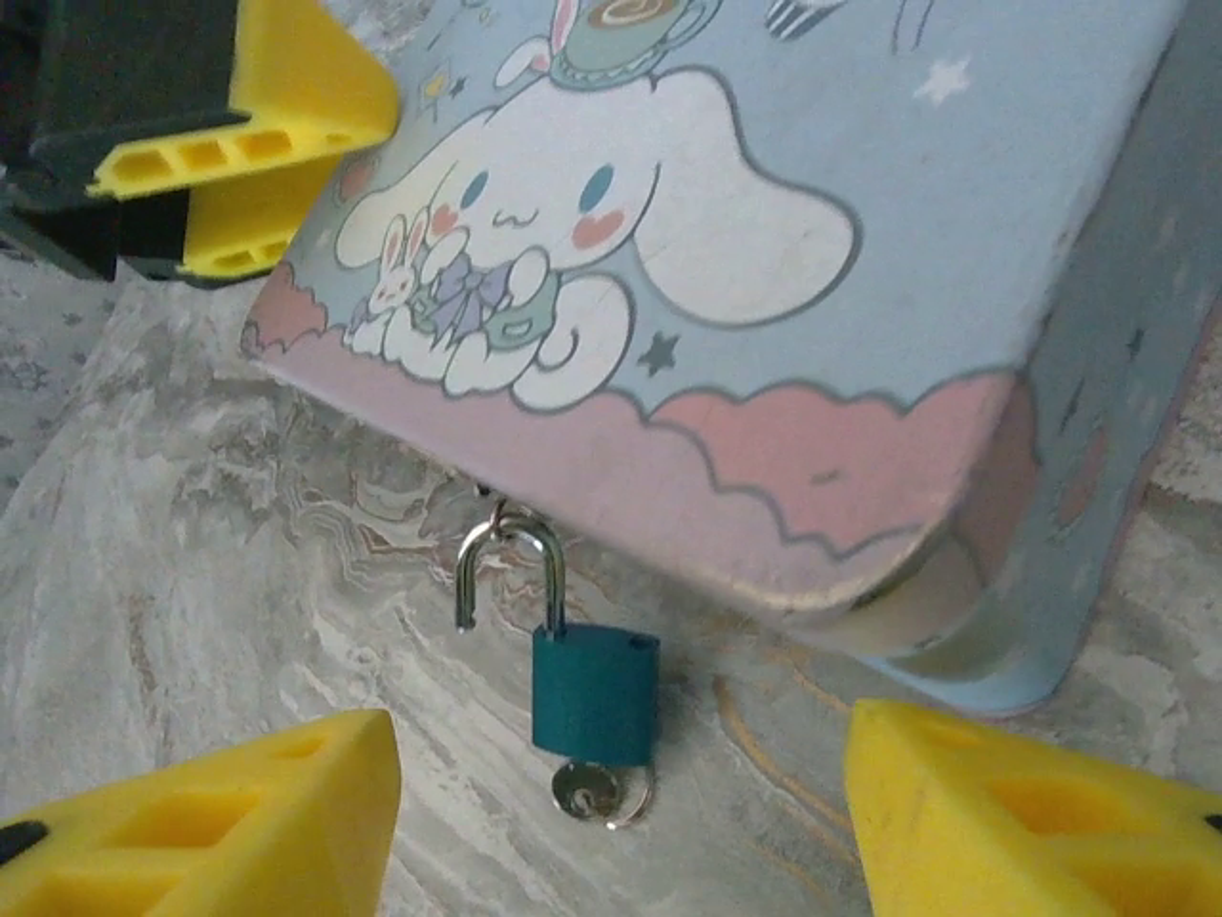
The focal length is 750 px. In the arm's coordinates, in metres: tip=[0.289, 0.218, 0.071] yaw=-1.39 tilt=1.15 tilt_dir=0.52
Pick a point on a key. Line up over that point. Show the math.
Key: pixel (602, 793)
Where the gripper would land: (805, 796)
Error right in the image ≈ -0.041 m
Error up in the image ≈ 0.004 m
Image right, in the arm's axes = (cos(yaw), sin(yaw)) = (cos(-1.39), sin(-1.39)) = (0.180, -0.984)
Image up, in the arm's axes = (-sin(yaw), cos(yaw)) = (0.984, 0.180)
Move = error right × image right + error up × image up = -0.041 × (0.180, -0.984) + 0.004 × (0.984, 0.180) = (-0.003, 0.041) m
Goal = tip + move = (0.289, 0.218) + (-0.003, 0.041) = (0.286, 0.259) m
Distance to move = √((-0.003)² + 0.041²) = 0.041 m
Already lined up (within 0.02 m)? 0.041 ≥ 0.02, so no
